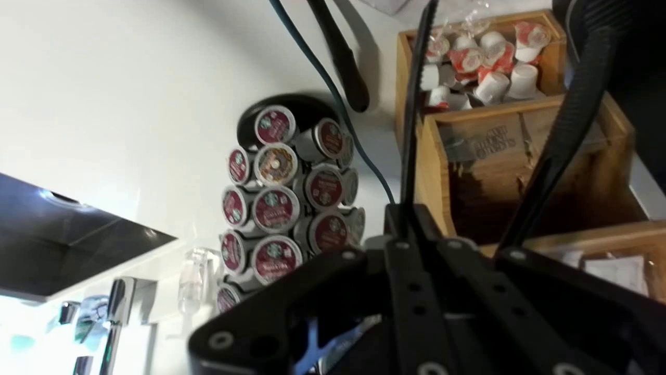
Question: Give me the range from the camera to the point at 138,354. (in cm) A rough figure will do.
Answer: 93 centimeters

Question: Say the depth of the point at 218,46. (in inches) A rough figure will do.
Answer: 17 inches

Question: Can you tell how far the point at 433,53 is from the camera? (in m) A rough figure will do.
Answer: 0.44 meters

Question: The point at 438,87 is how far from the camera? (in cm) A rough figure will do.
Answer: 47 centimeters

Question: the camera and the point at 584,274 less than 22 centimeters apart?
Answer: Yep

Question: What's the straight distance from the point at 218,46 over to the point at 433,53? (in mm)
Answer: 246 millimeters

